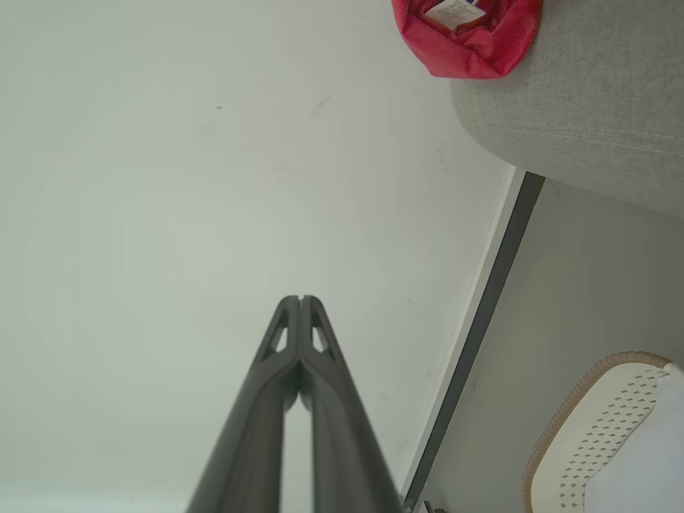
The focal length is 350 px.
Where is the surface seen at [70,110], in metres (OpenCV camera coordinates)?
(-0.431, -0.235, 0.515)

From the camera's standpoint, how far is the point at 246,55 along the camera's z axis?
0.54m

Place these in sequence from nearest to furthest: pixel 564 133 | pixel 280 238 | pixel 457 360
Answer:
pixel 564 133 < pixel 280 238 < pixel 457 360

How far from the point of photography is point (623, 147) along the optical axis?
8.09 inches

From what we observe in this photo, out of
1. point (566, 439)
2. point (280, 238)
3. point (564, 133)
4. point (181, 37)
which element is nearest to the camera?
point (564, 133)

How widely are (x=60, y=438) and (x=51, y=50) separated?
0.86 metres

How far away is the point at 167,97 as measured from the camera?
53.7 centimetres

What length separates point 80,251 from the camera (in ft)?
1.97

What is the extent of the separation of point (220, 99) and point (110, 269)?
0.38 meters

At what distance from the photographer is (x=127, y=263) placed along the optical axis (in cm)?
62.4

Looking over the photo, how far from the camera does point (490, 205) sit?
0.70 meters

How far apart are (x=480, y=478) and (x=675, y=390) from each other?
20.86 inches

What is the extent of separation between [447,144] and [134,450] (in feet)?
3.34

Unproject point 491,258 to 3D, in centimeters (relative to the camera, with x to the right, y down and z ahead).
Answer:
(29.8, 0.5, 73.6)

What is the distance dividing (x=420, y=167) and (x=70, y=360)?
32.67 inches

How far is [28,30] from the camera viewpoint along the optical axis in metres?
0.47

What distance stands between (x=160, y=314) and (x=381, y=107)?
575mm

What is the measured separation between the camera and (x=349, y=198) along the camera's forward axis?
2.134 ft

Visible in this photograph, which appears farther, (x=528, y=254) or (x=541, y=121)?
(x=528, y=254)

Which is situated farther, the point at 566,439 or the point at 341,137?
the point at 341,137

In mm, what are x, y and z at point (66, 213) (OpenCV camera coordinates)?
(-493, -80, 570)

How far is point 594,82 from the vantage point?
20.4 centimetres

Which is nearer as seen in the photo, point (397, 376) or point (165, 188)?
point (165, 188)
